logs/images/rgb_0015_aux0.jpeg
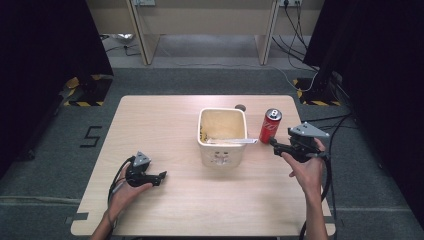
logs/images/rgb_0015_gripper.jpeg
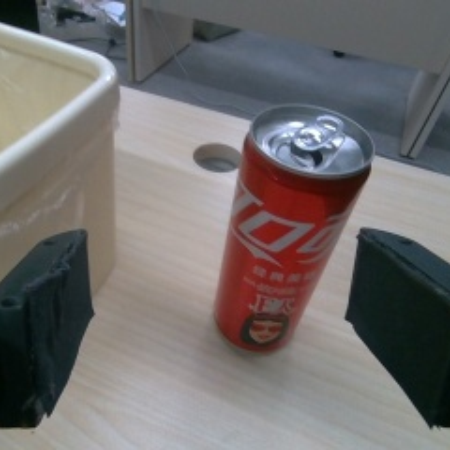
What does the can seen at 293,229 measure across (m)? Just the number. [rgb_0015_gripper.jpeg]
0.052
